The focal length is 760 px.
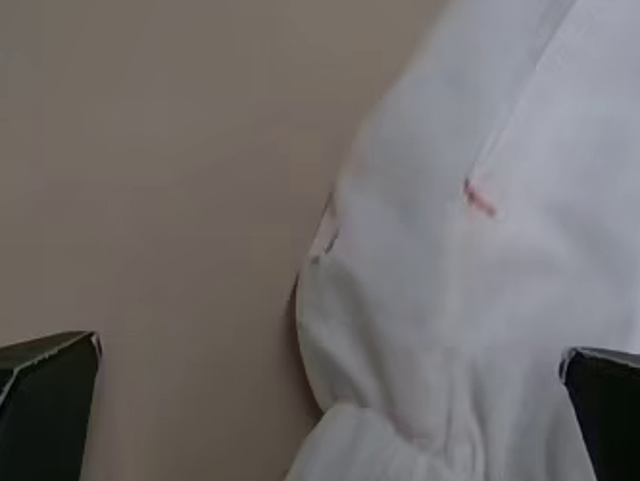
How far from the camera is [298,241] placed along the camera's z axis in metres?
0.127

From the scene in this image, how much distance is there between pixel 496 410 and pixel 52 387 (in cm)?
6.0

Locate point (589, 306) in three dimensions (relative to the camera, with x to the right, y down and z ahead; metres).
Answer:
(0.042, 0.011, 0.122)

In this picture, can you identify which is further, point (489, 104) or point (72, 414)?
point (489, 104)

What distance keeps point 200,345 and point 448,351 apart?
0.125 ft

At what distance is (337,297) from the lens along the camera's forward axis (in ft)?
0.367

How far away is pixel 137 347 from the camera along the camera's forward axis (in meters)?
0.116

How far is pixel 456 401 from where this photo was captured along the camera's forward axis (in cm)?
10.4

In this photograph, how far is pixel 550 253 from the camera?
0.125m

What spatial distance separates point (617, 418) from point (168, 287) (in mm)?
69

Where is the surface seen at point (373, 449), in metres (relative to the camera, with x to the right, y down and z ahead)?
(0.007, 0.027, 0.098)

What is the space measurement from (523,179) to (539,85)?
21mm

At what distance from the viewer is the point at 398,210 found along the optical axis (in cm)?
11.9

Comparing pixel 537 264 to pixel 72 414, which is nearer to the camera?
pixel 72 414

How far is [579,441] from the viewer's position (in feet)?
0.332

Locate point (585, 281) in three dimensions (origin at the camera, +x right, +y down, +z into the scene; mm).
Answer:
(43, 7, 124)

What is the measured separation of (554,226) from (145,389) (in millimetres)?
71

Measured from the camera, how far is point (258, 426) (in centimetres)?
11.2

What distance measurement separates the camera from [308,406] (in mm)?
111

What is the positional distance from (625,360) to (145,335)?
6.9cm
